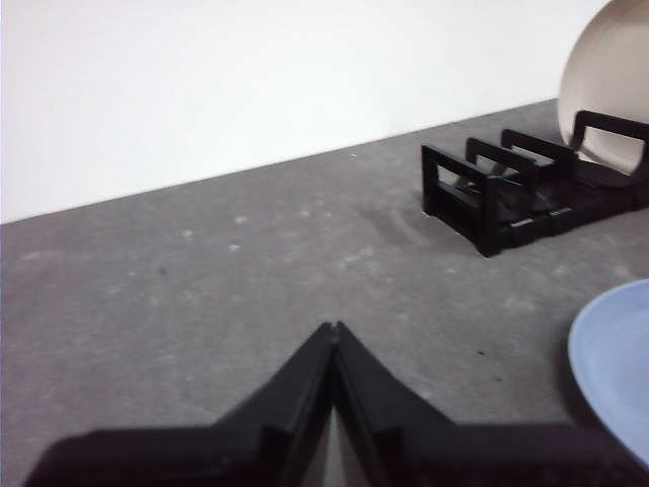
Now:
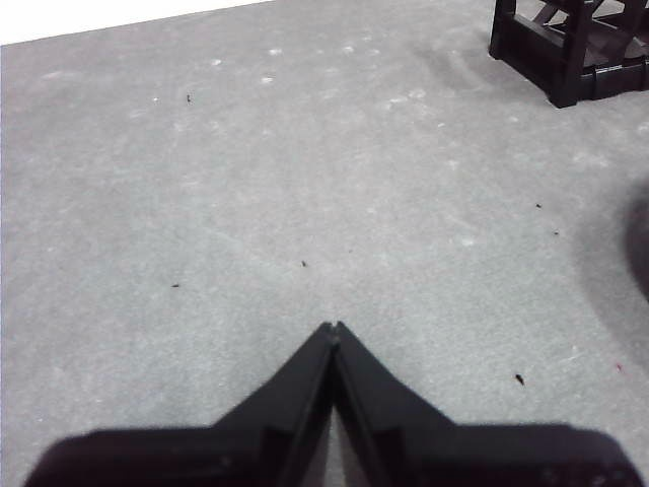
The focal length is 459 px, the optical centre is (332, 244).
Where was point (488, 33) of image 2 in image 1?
[420, 193]
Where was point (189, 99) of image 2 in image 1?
[163, 272]
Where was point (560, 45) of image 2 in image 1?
[477, 207]
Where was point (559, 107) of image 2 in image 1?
[487, 256]
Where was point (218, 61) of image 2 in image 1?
[189, 232]
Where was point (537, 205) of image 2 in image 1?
[480, 352]
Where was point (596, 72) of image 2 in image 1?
[511, 226]
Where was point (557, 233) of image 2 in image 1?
[499, 380]
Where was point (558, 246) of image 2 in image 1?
[502, 392]
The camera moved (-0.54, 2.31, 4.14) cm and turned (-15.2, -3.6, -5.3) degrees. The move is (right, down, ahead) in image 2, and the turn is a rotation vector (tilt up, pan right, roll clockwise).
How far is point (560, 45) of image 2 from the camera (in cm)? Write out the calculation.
In image 1: (477, 207)
Lens distortion: small
With the camera's turn undone = (477, 207) rotated by (15.2, 3.6, 5.3) degrees = (528, 93)
Parallax in y = 93 - 45 = 48 px
Pixels from centre = 93 - 244 = -151 px
Depth = (focal length * move down - pixels from centre * move ahead) / parallax = (459 * 2.31 - (-151) * 4.14) / 48 = (1060.29 - (-625.14)) / 48 = 1685.43 / 48 = 35.1 cm
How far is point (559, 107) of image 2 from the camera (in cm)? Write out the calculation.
In image 1: (487, 256)
Lens distortion: small
With the camera's turn undone = (487, 256) rotated by (15.2, 3.6, 5.3) degrees = (528, 148)
Parallax in y = 148 - 107 = 41 px
Pixels from centre = 148 - 244 = -96 px
Depth = (focal length * move down - pixels from centre * move ahead) / parallax = (459 * 2.31 - (-96) * 4.14) / 41 = (1060.29 - (-397.44)) / 41 = 1457.73 / 41 = 35.6 cm
